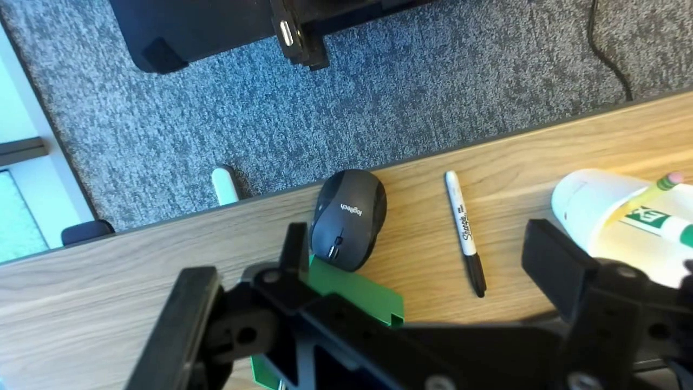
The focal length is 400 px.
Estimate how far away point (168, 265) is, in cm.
44.9
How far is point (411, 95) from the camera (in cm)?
109.3
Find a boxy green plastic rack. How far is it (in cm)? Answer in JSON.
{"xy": [353, 284], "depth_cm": 39.9}
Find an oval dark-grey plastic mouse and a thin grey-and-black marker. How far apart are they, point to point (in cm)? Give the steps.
Oval dark-grey plastic mouse: at (348, 216), depth ≈ 36.8 cm
Thin grey-and-black marker: at (465, 233), depth ≈ 38.5 cm
Offset across the image ≈ 11.5 cm
Depth offset = 38.5 − 36.8 = 1.7 cm
Total distance = √(offset across the image² + depth offset²) = √(11.5² + 1.7²) = 11.6 cm
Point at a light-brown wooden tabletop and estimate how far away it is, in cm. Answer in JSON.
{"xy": [108, 292], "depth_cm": 46.9}
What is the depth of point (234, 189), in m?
1.214
